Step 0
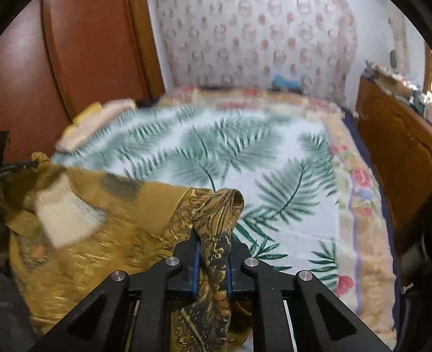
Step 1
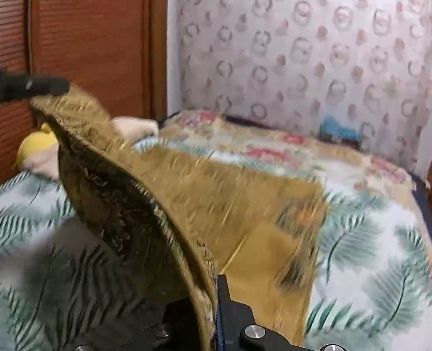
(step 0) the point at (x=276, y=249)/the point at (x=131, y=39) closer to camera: The point at (x=276, y=249)
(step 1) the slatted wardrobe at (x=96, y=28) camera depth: 94.9 cm
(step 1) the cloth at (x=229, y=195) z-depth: 31.0 cm
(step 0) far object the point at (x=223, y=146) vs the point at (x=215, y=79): The point at (x=215, y=79)
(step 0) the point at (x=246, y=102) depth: 115.1 cm
